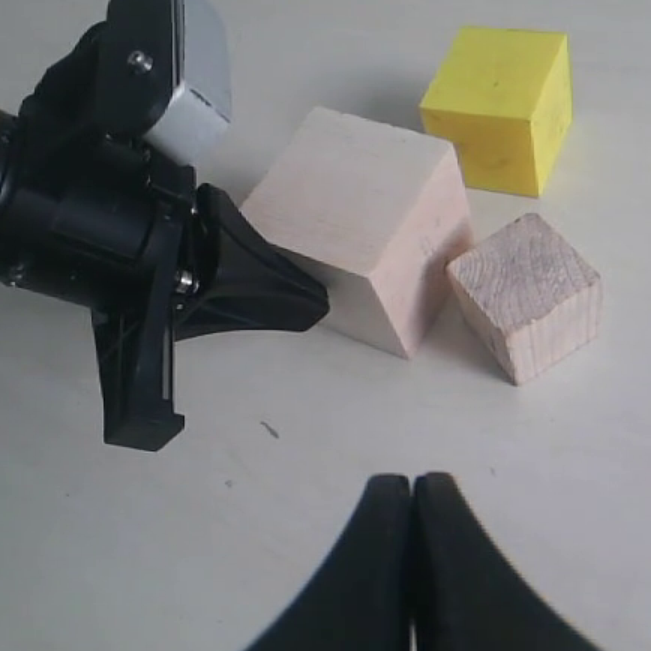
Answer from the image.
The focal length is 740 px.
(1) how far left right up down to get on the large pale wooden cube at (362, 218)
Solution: 1.7 centimeters left / 0.4 centimeters up
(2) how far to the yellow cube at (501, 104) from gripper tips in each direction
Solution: 5.1 centimeters right / 4.7 centimeters up / 27.8 centimeters forward
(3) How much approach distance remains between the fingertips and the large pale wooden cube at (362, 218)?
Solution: 21.9 centimeters
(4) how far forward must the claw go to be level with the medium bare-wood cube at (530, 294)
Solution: 20.2 centimeters
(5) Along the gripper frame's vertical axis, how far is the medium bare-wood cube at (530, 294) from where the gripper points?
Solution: 2.6 centimeters down
